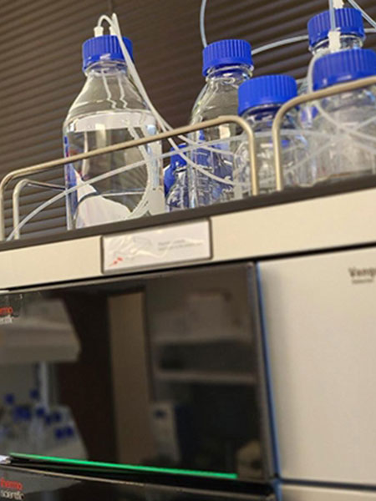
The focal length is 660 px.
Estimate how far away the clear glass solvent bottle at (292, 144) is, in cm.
63.7
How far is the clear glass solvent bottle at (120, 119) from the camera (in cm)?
80.2
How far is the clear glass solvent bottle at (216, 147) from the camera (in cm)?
79.5
